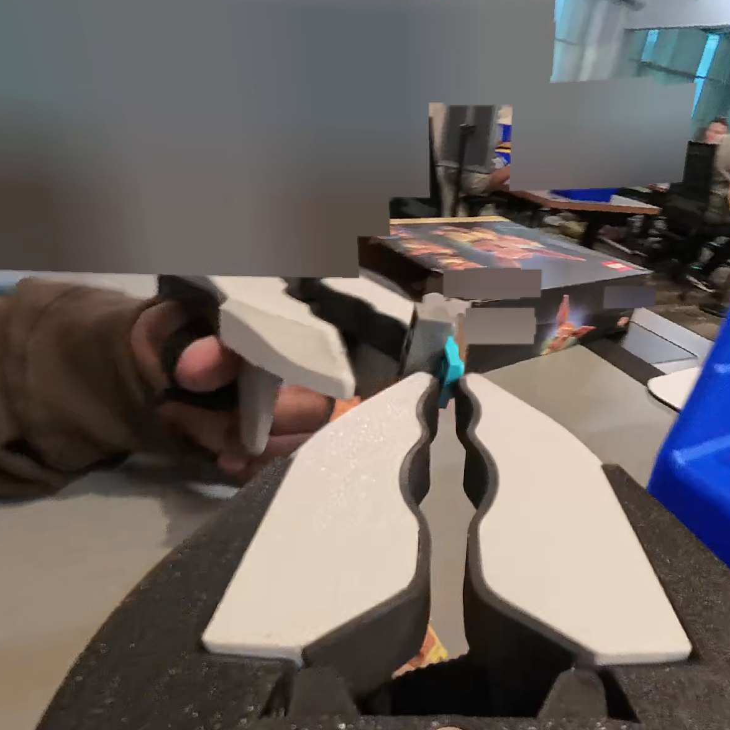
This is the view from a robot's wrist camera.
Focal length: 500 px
Seen from the camera, of the surface at column 476, row 610 and the grey table at column 15, row 589 the further one is the grey table at column 15, row 589.
Measured from the camera, the surface at column 181, row 366 is 205 mm away.
Between the surface at column 448, row 645 and the surface at column 404, row 363, the greater distance from the camera belongs to the surface at column 448, row 645.
